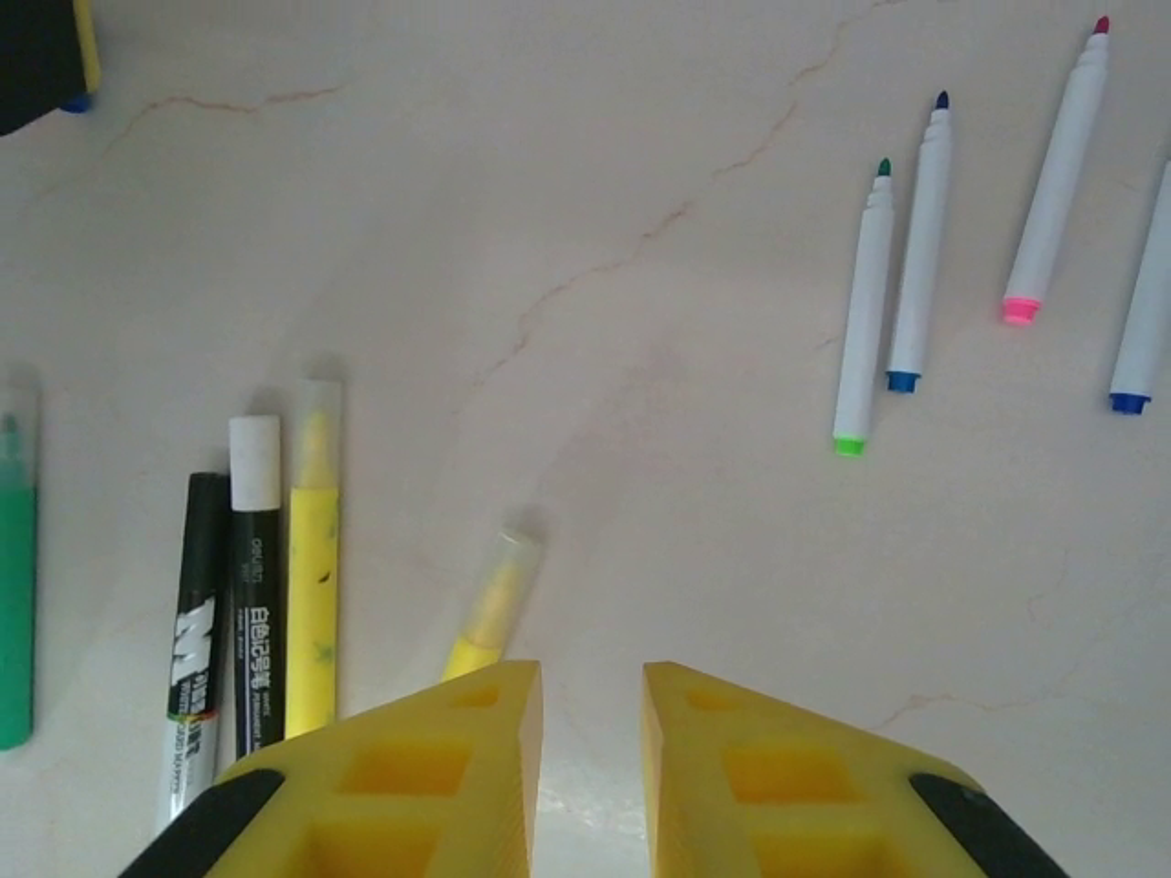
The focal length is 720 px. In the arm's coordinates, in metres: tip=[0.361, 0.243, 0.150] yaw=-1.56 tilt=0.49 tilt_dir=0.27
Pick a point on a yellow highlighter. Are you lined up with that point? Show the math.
Yellow highlighter: at (311, 699)
Spot straight below the gripper: (647, 549)
Gap right in the image ≈ -0.108 m
Gap up in the image ≈ -0.050 m
Image right, in the arm's axes = (cos(yaw), sin(yaw)) = (cos(-1.56), sin(-1.56)) = (0.011, -1.000)
Image up, in the arm's axes = (-sin(yaw), cos(yaw)) = (1.000, 0.011)
Move = gap right × image right + gap up × image up = -0.108 × (0.011, -1.000) + (-0.050) × (1.000, 0.011) = (-0.051, 0.107) m
New position = tip + move = (0.361, 0.243) + (-0.051, 0.107) = (0.310, 0.350) m
Distance to move = √((-0.051)² + 0.107²) = 0.119 m
Lined up (within 0.02 m)? 0.119 ≥ 0.02, so no
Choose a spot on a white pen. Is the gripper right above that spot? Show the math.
White pen: at (928, 209)
Spot straight below the gripper: (647, 549)
Gap right in the image ≈ 0.081 m
Gap up in the image ≈ 0.101 m
Image right, in the arm's axes = (cos(yaw), sin(yaw)) = (cos(-1.56), sin(-1.56)) = (0.011, -1.000)
Image up, in the arm's axes = (-sin(yaw), cos(yaw)) = (1.000, 0.011)
Move = gap right × image right + gap up × image up = 0.081 × (0.011, -1.000) + 0.101 × (1.000, 0.011) = (0.102, -0.080) m
New position = tip + move = (0.361, 0.243) + (0.102, -0.080) = (0.463, 0.163) m
Distance to move = √(0.102² + (-0.080)²) = 0.130 m
Lined up (within 0.02 m)? 0.130 ≥ 0.02, so no
